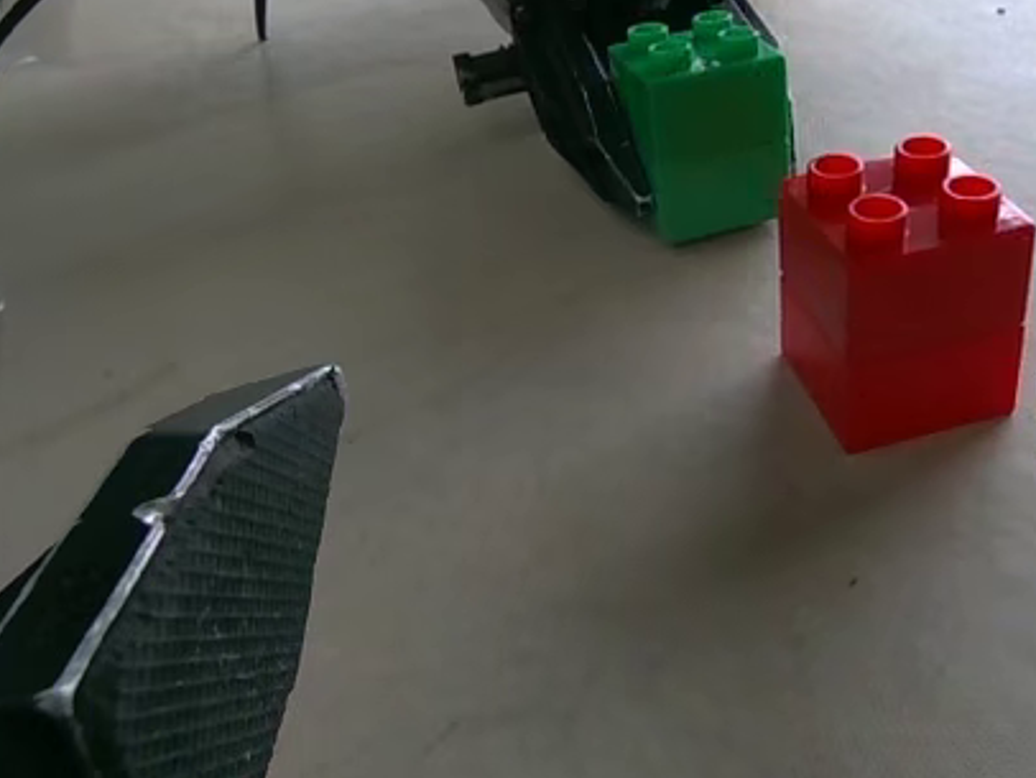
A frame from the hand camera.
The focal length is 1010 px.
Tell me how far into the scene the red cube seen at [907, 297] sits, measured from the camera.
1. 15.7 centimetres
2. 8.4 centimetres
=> 1
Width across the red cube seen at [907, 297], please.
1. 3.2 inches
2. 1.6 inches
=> 2
